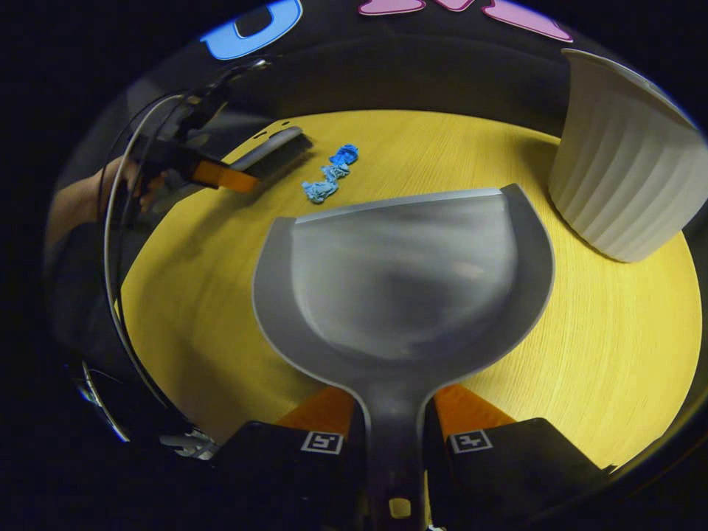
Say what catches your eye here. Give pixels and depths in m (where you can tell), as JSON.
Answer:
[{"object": "trash", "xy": [330, 175], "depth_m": 0.296}, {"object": "bin", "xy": [628, 169]}, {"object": "dustpan", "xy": [403, 287], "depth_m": 0.160}, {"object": "broom", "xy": [271, 151], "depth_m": 0.283}]

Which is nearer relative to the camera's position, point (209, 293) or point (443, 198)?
point (443, 198)

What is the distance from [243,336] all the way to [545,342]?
284 mm

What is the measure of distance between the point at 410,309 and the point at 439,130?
0.39 metres

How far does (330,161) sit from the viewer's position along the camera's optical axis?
34.7cm

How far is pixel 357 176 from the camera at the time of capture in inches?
12.05

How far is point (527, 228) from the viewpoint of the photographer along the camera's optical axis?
125 millimetres

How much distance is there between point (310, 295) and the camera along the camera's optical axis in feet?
0.59

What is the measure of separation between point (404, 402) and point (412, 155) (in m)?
0.34

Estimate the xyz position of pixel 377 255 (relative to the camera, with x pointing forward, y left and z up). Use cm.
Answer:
(17.5, -1.8, 0.8)

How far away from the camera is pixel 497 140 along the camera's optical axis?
30.2cm

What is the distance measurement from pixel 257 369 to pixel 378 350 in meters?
0.13

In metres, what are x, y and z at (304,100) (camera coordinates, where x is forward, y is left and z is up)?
(0.486, 0.158, 0.508)

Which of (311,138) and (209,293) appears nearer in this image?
(209,293)

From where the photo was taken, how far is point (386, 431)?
0.08 meters

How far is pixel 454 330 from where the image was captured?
0.13 meters

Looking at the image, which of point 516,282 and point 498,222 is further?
point 498,222

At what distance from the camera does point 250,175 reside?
286 mm
